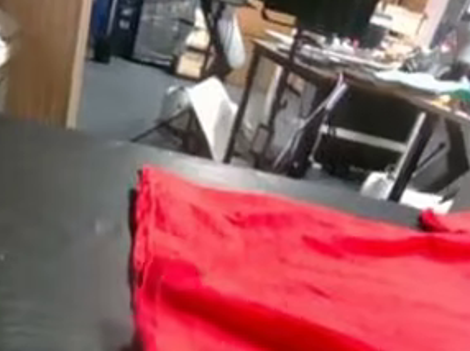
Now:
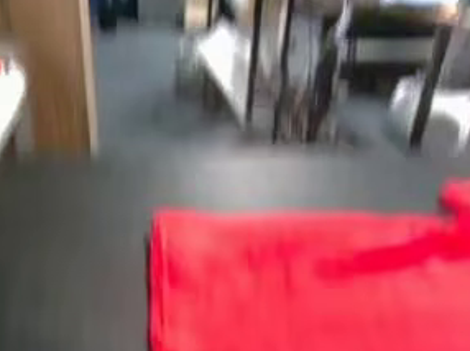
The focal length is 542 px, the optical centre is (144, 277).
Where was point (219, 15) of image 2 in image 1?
[211, 72]
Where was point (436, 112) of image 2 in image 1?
[404, 203]
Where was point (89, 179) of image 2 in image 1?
[58, 153]
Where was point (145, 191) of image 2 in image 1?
[123, 180]
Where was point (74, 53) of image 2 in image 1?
[67, 38]
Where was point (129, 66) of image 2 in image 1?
[115, 97]
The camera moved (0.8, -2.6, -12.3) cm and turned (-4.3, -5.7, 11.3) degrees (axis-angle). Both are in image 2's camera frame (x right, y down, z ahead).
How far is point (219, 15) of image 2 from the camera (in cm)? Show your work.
In image 1: (211, 72)
Lens distortion: small
Corrected for the turn = (211, 72) rotated by (4.3, 5.7, -11.3) degrees = (221, 6)
Parallax in y = 6 − 15 = -9 px, too small to triangulate
Depth ≈ 384.9 cm
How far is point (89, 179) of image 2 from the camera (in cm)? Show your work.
In image 1: (58, 153)
Lens distortion: small
Corrected for the turn = (58, 153) rotated by (4.3, 5.7, -11.3) degrees = (84, 126)
Parallax in y = 126 − 179 = -53 px
Pixels from centre = 126 − 277 = -151 px
Depth = (focal length × move down − pixels from centre × move ahead) / parallax = (542 × (-2.6) − (-151) × (-12.3)) / (-53) = (-1409.2 − 1857.3) / (-53) = -3266.5 / (-53) = 61.6 cm
